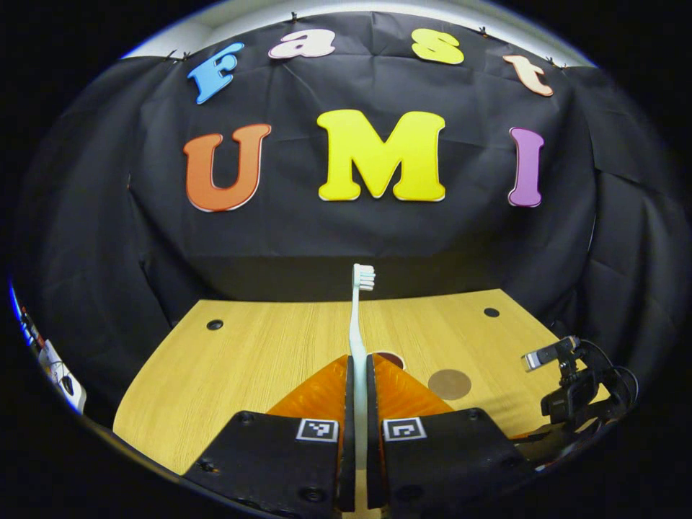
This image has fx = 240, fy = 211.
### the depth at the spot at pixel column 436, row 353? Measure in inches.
Looks like 16.2 inches.

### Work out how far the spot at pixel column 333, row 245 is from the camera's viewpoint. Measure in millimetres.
I'd say 577 millimetres.

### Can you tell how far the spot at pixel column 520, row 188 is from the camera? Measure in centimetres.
It's 50.6 centimetres away.

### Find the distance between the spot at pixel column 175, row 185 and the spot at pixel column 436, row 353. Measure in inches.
Estimated: 33.6 inches.

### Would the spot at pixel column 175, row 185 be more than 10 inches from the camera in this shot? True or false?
true

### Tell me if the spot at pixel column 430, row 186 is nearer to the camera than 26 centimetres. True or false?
false

